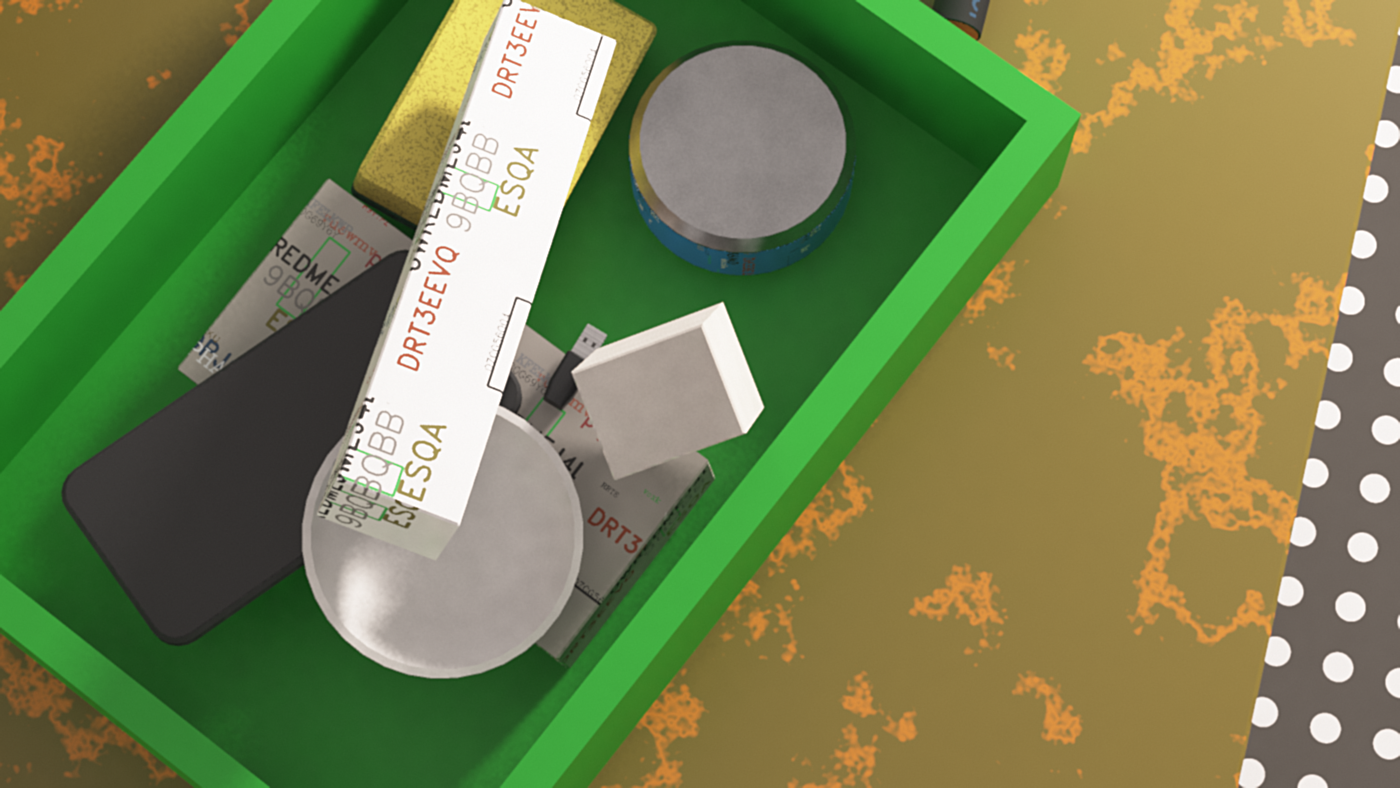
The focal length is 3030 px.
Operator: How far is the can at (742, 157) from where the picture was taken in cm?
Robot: 113.0 cm
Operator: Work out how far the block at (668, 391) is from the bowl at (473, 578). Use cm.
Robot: 10.6 cm
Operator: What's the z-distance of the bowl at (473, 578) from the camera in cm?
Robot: 107.7 cm
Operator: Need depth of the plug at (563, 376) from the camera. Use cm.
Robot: 108.2 cm
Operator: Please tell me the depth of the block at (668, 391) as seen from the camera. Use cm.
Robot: 103.2 cm
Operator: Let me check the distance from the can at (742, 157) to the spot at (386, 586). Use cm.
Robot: 21.0 cm
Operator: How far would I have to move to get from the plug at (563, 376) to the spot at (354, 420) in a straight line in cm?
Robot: 9.5 cm
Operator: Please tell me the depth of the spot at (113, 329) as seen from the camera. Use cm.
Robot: 113.8 cm
